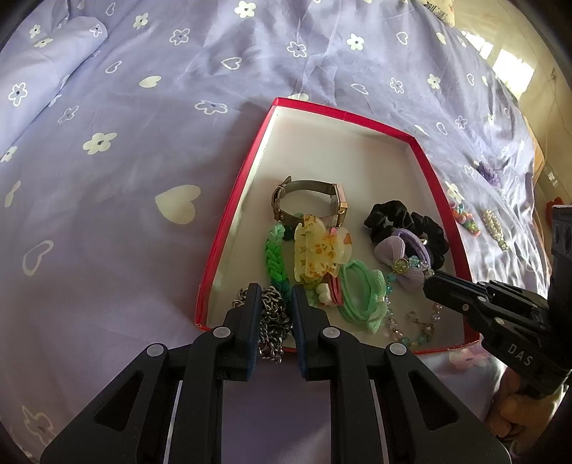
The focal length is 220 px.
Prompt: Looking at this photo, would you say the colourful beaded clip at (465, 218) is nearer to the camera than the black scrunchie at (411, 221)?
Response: No.

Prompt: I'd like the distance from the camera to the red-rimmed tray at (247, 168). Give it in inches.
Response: 6.9 inches.

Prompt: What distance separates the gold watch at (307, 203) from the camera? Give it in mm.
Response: 190 millimetres.

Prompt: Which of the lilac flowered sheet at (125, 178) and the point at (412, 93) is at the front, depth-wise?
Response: The lilac flowered sheet at (125, 178).

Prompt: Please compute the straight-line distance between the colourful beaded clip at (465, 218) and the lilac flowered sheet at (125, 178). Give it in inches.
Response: 15.6 inches.

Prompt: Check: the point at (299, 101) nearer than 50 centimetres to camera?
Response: Yes.

